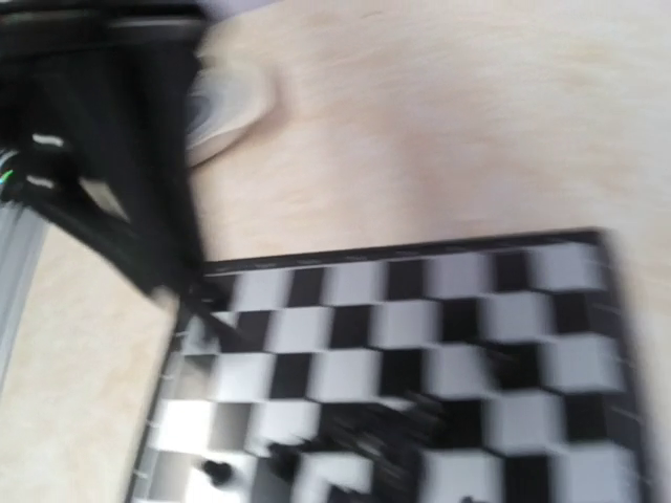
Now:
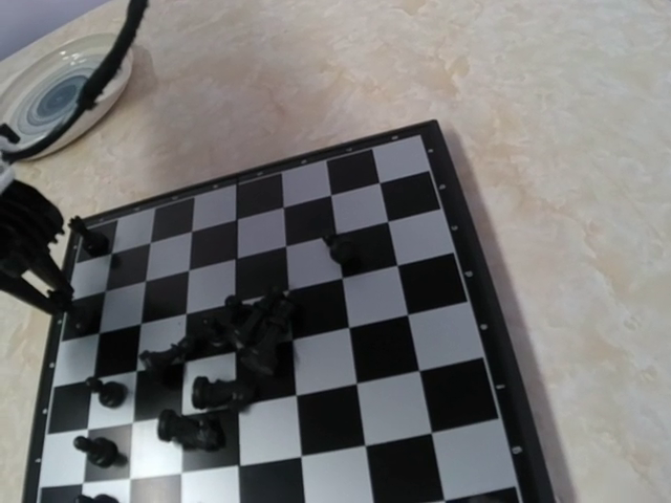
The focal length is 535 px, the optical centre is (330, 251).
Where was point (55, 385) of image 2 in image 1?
[157, 447]
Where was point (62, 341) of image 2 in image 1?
[168, 397]
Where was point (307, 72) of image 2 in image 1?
[462, 139]
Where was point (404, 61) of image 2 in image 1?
[569, 146]
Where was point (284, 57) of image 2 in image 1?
[437, 115]
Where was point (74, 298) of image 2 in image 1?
[185, 353]
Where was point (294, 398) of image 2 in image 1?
out of view
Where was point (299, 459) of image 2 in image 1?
out of view
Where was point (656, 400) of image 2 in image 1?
out of view
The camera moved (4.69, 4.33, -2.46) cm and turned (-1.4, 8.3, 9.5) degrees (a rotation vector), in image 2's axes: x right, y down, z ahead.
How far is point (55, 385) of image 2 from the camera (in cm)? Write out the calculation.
Match in image 1: (157, 447)
Lens distortion: too large to triangulate
Depth ≈ 30.8 cm
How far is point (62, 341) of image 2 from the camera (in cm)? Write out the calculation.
Match in image 1: (168, 397)
Lens distortion: too large to triangulate
Depth ≈ 32.7 cm
